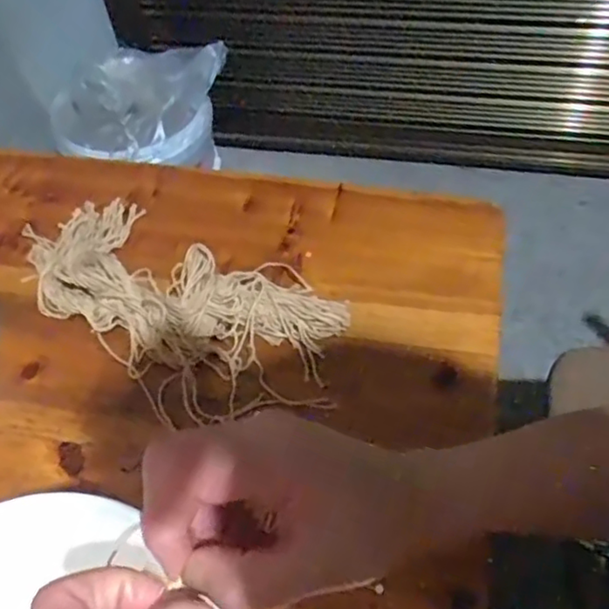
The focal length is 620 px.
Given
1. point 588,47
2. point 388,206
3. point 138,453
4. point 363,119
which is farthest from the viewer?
point 363,119

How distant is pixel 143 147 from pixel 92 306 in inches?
28.58

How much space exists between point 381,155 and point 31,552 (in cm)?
146.7

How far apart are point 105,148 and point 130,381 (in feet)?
2.61

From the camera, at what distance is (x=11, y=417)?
1.461 ft

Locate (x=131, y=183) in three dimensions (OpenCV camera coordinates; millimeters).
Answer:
(-163, -114, 580)

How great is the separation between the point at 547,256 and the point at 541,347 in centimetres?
21.6

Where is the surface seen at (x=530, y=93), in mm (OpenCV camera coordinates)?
(164, -153, 448)

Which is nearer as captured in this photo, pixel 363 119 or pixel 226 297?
pixel 226 297

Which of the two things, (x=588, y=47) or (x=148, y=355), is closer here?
(x=588, y=47)

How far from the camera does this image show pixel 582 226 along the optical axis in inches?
55.06

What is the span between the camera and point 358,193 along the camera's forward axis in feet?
1.78

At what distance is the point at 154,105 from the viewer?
1225mm

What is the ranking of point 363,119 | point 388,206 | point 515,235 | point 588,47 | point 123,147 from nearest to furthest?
point 588,47 → point 388,206 → point 123,147 → point 515,235 → point 363,119

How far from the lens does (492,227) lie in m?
0.52

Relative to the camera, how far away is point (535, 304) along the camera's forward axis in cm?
127.9

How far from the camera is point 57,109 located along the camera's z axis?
1175 mm

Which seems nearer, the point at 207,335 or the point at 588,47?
the point at 588,47

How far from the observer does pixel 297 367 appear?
452 mm

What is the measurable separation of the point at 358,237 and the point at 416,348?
0.378 ft

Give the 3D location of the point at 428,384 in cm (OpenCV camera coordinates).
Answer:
(8.9, 5.7, 43.8)

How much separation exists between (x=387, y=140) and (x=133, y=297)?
3.879 feet

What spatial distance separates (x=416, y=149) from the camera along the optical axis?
1530mm
